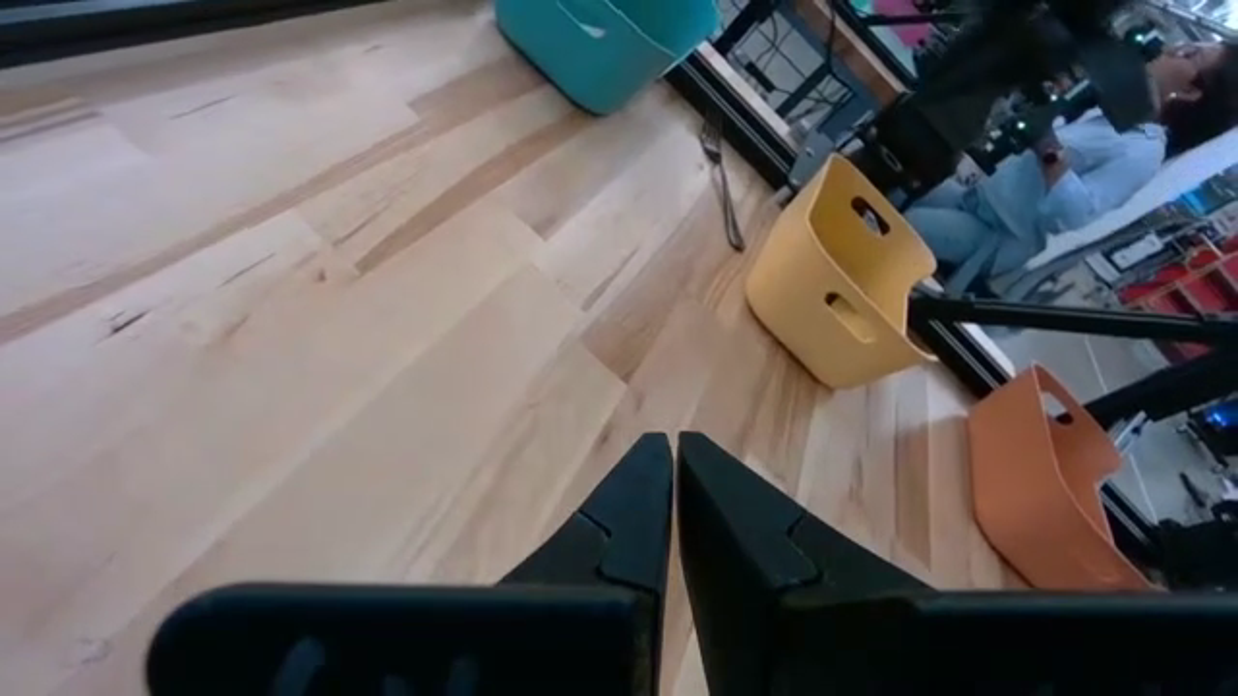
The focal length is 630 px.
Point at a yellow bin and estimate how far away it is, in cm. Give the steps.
Position in the image: (819, 279)
Edges: (780, 217), (924, 361)
Size in pixels = √((924 - 780)² + (361 - 217)²) = 204 px
Actual size ≈ 14.5 cm
Depth = focal length · actual size / size in pixels = 630 · 14.5 / 204 = 44.8 cm
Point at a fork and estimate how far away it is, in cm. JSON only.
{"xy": [710, 132], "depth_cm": 62.6}
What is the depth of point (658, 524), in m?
0.071
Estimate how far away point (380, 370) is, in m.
0.267
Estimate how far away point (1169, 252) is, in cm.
380.9
